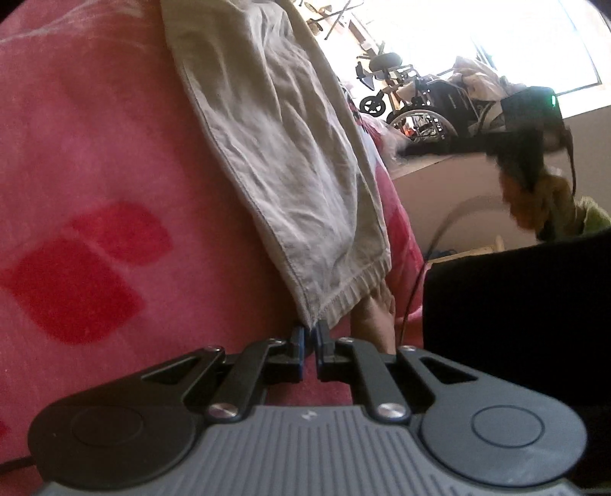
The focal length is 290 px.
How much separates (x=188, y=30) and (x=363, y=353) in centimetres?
18.4

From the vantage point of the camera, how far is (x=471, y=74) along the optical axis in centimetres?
106.9

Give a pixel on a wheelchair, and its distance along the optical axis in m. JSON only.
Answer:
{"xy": [424, 111], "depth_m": 1.310}

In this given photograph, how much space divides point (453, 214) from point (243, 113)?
1.297m

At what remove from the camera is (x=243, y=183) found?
0.415 ft

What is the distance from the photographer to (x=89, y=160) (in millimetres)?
82

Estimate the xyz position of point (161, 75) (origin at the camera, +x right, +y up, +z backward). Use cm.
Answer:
(-7.8, 9.7, -11.1)

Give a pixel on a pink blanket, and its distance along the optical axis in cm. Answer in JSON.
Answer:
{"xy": [96, 172], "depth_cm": 8.5}

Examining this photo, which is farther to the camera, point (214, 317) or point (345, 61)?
point (345, 61)

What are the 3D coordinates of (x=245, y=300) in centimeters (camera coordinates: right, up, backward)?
(-3.0, -1.9, -12.9)

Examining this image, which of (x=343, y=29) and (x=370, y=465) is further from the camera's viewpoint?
(x=343, y=29)

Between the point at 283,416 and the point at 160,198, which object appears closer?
the point at 283,416

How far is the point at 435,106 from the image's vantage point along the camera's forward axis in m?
1.296

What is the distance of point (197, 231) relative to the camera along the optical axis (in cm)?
11.7

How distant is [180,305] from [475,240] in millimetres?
1408

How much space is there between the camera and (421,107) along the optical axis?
1.357 m

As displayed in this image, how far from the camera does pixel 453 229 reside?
49.59 inches

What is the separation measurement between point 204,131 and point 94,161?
0.055m

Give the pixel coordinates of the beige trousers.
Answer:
(283, 153)

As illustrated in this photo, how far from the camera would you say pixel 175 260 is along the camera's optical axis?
10.7 cm
